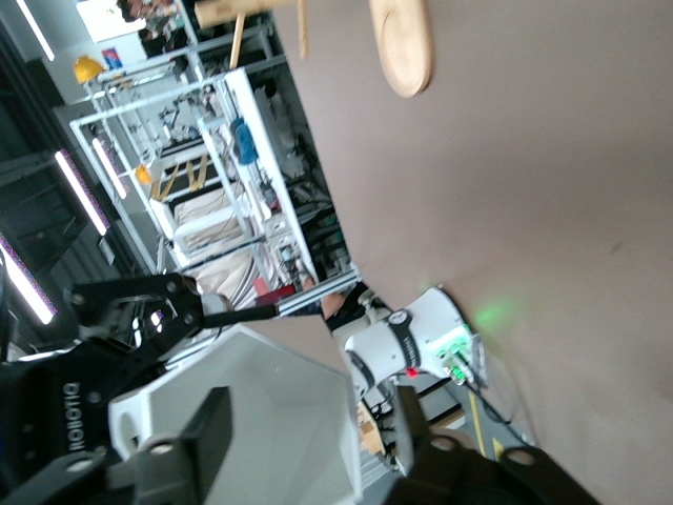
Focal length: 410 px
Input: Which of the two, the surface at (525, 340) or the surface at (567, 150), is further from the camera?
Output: surface at (525, 340)
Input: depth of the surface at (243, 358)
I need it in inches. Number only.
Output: 7.7
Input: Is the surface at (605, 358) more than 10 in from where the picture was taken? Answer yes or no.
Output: Yes.
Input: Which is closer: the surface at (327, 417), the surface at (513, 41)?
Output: surface at (327, 417)
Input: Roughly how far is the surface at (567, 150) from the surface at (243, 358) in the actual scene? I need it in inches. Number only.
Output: 16.8
